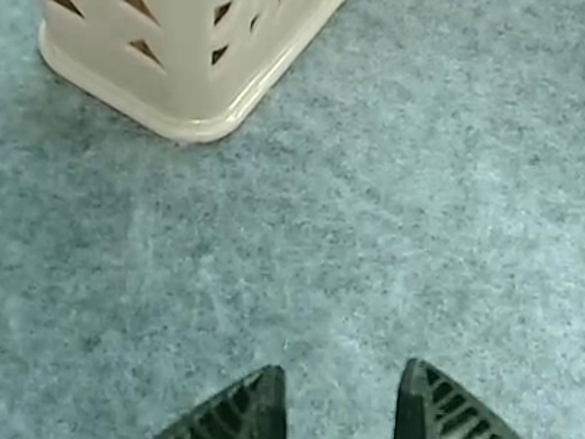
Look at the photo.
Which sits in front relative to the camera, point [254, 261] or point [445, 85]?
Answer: Point [254, 261].
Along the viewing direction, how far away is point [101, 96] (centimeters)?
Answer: About 21.2 centimeters.
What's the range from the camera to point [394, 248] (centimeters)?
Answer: About 20.0 centimeters.
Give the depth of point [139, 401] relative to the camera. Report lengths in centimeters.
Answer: About 17.0 centimeters.
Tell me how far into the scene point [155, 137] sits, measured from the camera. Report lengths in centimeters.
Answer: About 21.0 centimeters.
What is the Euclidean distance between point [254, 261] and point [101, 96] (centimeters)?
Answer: About 7.2 centimeters.
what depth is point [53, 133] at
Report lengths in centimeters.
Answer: About 20.6 centimeters.
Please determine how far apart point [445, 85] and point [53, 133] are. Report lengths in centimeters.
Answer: About 13.2 centimeters.
